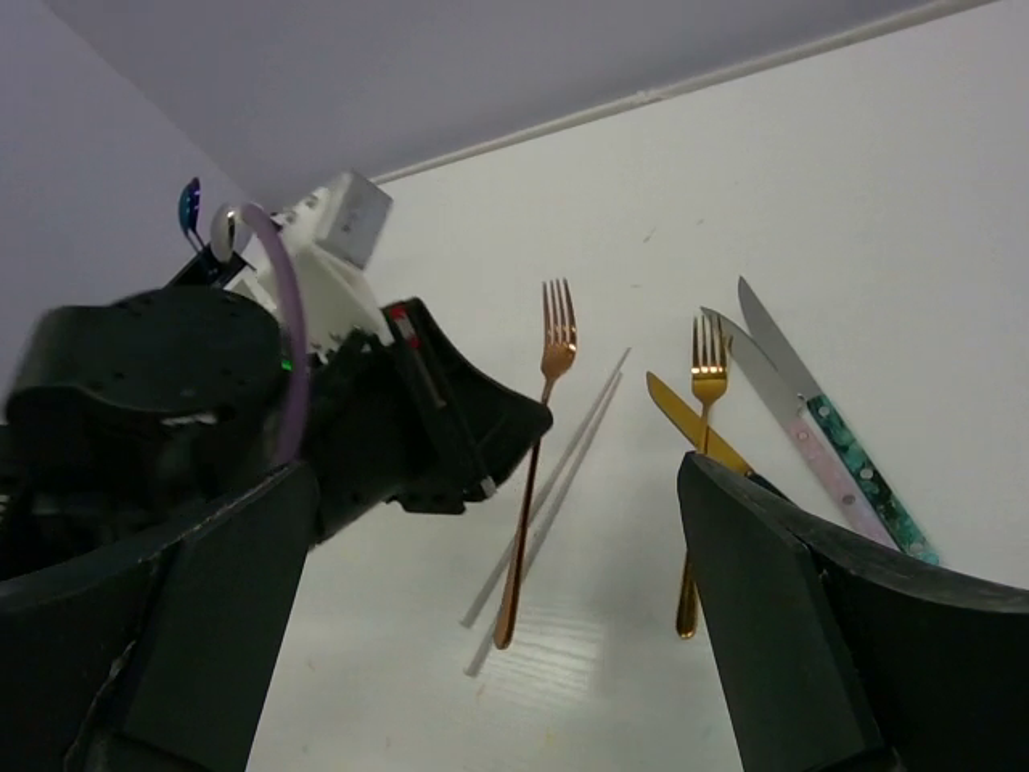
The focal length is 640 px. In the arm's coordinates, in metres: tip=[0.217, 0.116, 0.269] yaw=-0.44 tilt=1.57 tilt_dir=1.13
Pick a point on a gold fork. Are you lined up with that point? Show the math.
Gold fork: pixel (558, 304)
Spot straight below the gripper: (752, 708)
Gap right in the image ≈ -0.082 m
Gap up in the image ≈ 0.322 m
Image right, in the arm's axes = (cos(yaw), sin(yaw)) = (cos(-0.44), sin(-0.44)) = (0.905, -0.426)
Image up, in the arm's axes = (-sin(yaw), cos(yaw)) = (0.426, 0.905)
Move = gap right × image right + gap up × image up = -0.082 × (0.905, -0.426) + 0.322 × (0.426, 0.905) = (0.063, 0.326) m
Goal = tip + move = (0.217, 0.116) + (0.063, 0.326) = (0.280, 0.442) m
Length of the move = √(0.063² + 0.326²) = 0.332 m
Lined up (within 0.02 m)? 0.332 ≥ 0.02, so no
